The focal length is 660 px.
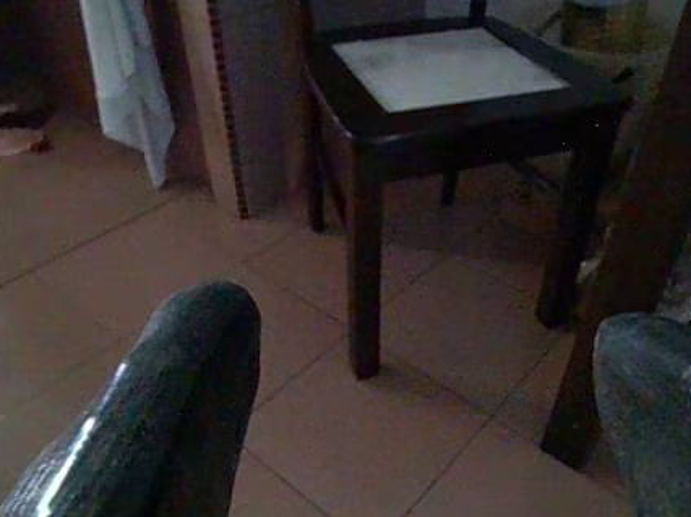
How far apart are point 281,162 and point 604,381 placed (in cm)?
124.3

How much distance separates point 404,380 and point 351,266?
22.7 cm

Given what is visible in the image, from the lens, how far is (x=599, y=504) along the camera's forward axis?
2.783ft

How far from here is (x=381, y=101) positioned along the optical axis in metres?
0.85

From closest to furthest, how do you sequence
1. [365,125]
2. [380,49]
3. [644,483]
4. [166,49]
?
[644,483] → [365,125] → [380,49] → [166,49]

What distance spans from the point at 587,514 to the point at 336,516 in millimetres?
333

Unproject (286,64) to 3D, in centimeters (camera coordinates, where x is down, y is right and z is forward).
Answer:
(-35.0, -10.6, 120.5)

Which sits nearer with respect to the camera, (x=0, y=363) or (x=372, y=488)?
(x=372, y=488)

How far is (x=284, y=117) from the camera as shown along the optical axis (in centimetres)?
125.9

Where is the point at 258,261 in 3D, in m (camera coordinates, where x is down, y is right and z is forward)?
(0.007, -0.158, 1.211)

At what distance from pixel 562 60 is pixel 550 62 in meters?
0.02

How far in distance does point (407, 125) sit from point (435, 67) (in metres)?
0.17

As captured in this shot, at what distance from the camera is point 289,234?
1.27 meters

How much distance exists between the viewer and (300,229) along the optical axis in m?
1.28

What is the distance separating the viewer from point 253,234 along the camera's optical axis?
1271mm

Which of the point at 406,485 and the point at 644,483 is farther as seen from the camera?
the point at 406,485

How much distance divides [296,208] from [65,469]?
4.194 ft

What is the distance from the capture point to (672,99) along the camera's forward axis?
54.2 centimetres

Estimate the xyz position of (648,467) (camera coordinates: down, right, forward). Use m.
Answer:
(0.027, 0.040, 0.083)

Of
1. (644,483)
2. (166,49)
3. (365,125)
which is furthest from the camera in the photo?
(166,49)

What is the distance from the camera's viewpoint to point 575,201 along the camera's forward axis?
3.059 ft

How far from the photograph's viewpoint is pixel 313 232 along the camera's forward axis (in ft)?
4.18

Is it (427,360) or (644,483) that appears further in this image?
(427,360)
